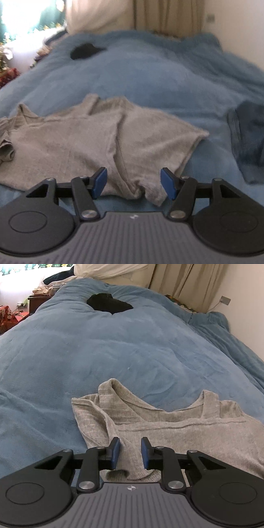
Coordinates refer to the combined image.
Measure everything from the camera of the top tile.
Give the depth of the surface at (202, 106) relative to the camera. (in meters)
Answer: 0.315 meters
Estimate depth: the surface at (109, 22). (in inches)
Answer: 56.0 inches
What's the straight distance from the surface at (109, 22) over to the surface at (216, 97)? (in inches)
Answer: 66.0 inches
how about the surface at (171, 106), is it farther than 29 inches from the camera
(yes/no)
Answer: no
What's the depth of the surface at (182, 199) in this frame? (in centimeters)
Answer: 6.7 centimeters
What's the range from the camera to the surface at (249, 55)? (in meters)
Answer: 0.817 meters
